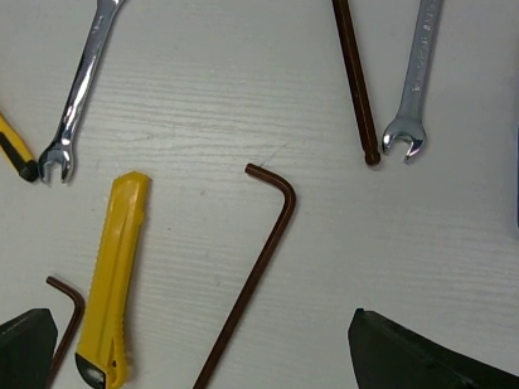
With a tolerance of 5 centimetres, is the gripper pointed at the yellow knife at pixel (x=115, y=281)? Yes or no? no
Is the target, the dark hex key at pixel (x=247, y=290), left or right of where the fingers are? right
Along the approach direction, how far must the gripper still advance to reach the yellow knife at pixel (x=115, y=281)? about 9.0 centimetres
How far ahead along the tool axis is the silver wrench at pixel (x=90, y=71) from the TCP? about 20.4 centimetres
What's the forward offset of the dark hex key at pixel (x=247, y=290) from the fingertips along the tool axis? about 7.7 centimetres
